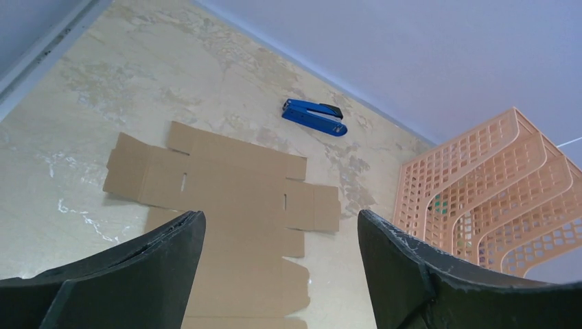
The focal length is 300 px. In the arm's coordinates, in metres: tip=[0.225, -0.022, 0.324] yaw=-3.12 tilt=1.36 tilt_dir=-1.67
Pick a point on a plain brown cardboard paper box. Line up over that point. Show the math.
Plain brown cardboard paper box: at (223, 178)
Spot straight below the gripper: (171, 285)
Gap right in the image: about 0.050 m
Gap up in the image: about 0.170 m
Image right, in the arm's axes = (cos(yaw), sin(yaw)) = (cos(-3.12), sin(-3.12)) = (-1.000, -0.022)
Image up, in the arm's axes = (-sin(yaw), cos(yaw)) = (0.022, -1.000)
Move = gap right * image right + gap up * image up = 0.050 * (-1.000, -0.022) + 0.170 * (0.022, -1.000) = (-0.046, -0.171) m
Target = tip + move = (0.225, -0.022) + (-0.046, -0.171) = (0.179, -0.193) m
Distance to move = sqrt((-0.046)^2 + (-0.171)^2) = 0.177 m
Already lined up (within 0.02 m)? 0.177 >= 0.02, so no
